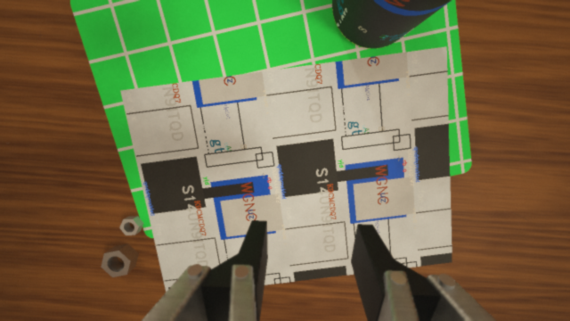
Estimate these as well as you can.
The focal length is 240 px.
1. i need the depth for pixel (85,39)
20.8 centimetres
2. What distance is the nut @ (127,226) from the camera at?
23.1 centimetres
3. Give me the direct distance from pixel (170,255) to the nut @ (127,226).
5.0 centimetres
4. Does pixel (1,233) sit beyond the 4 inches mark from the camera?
yes
